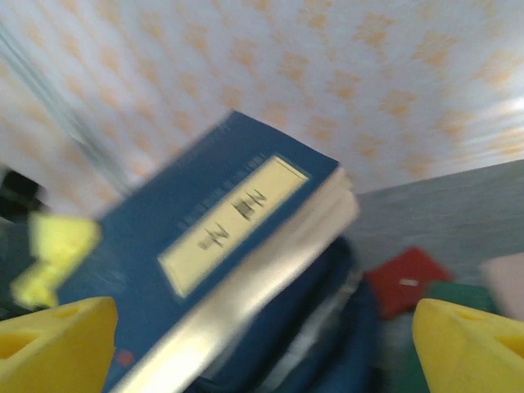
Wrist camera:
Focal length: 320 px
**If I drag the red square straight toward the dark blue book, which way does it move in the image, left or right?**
left

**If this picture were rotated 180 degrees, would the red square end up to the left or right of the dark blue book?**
left

